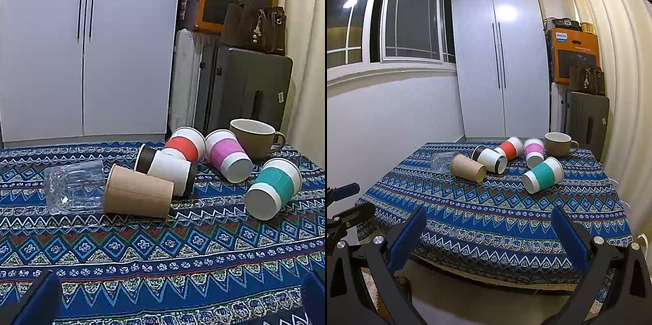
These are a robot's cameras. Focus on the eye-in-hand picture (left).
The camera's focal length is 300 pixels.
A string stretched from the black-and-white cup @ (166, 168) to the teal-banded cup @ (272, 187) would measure 15.7 cm.
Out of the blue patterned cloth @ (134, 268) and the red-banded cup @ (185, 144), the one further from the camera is the red-banded cup.
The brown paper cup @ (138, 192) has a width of 5.8 cm.
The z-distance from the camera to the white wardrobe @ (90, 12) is 129.8 cm.
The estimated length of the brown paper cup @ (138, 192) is 8.8 cm.
